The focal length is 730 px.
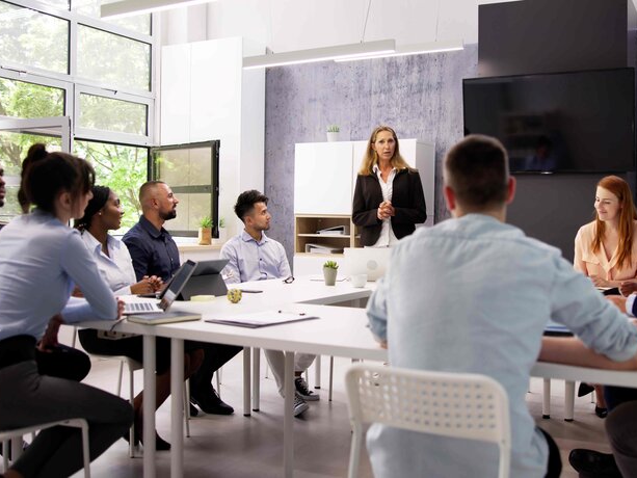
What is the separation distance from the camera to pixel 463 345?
5.43ft

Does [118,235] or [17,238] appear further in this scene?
[118,235]

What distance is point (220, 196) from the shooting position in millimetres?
7961

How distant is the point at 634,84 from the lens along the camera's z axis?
18.9 ft

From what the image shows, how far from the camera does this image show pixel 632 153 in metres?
5.69

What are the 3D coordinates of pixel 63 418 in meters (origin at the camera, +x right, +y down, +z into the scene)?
(-0.83, 0.58, 2.41)

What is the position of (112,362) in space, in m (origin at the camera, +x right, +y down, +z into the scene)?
(-1.57, 0.94, 5.63)

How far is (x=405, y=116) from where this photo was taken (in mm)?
7359

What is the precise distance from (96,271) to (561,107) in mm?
4542

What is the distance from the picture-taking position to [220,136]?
7958 mm

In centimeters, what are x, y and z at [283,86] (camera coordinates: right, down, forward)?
(-39, -170, 814)

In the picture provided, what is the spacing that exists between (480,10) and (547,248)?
5041mm

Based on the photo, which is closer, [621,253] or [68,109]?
[621,253]

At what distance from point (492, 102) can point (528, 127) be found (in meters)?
0.39

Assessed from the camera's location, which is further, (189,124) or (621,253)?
(189,124)

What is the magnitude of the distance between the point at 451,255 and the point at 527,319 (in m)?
0.23

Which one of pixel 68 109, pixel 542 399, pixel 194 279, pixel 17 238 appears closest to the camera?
pixel 17 238

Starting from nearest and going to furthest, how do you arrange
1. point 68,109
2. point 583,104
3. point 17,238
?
point 17,238 → point 583,104 → point 68,109

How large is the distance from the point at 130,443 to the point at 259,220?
1676mm

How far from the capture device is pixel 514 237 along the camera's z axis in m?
1.66

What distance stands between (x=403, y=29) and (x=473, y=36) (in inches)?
29.6

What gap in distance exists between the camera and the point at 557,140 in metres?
5.95

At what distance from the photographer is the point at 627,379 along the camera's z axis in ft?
5.76
